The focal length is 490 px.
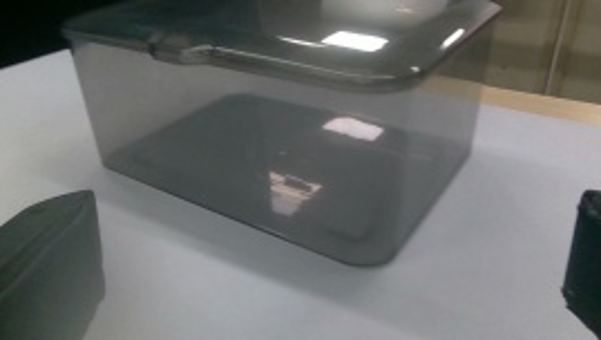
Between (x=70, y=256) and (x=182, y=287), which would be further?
(x=182, y=287)

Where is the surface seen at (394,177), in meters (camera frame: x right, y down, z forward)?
(0.042, 0.004, 0.221)

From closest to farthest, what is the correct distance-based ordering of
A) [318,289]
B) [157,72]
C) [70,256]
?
[70,256]
[318,289]
[157,72]

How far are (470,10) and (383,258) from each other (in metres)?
0.148

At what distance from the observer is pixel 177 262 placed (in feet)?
0.832

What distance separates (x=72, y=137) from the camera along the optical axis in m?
0.388

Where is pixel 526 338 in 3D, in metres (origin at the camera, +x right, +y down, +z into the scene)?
(0.095, 0.071, 0.206)

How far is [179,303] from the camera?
0.229m

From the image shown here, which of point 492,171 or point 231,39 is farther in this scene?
point 492,171

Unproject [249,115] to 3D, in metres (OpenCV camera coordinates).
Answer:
(-0.025, -0.027, 0.239)

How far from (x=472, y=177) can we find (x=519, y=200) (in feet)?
0.109

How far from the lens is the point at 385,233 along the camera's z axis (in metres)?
0.239

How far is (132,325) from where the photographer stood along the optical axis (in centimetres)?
21.8

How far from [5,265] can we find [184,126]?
21.3 cm

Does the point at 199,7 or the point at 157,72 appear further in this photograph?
the point at 199,7

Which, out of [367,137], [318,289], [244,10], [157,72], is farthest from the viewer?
[244,10]

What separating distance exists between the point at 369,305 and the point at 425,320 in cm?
2.6

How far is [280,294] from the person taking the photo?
0.764 ft

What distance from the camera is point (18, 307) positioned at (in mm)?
63

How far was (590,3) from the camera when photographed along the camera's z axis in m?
1.289

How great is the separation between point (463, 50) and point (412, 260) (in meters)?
0.110

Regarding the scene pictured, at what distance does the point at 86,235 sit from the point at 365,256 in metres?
0.178

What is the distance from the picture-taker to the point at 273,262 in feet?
0.826
